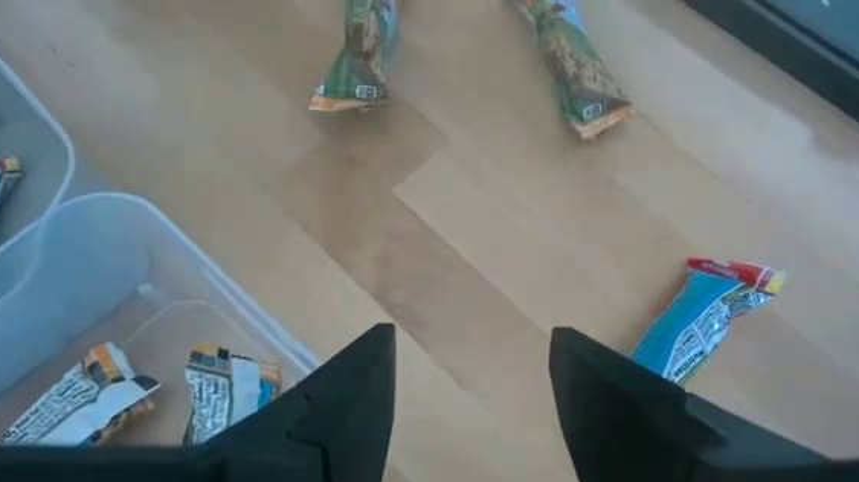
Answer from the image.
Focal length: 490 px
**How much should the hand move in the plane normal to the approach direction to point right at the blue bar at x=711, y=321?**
Right by 11.5 cm, down by 4.0 cm

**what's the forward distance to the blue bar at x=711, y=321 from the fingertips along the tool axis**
10.1 cm

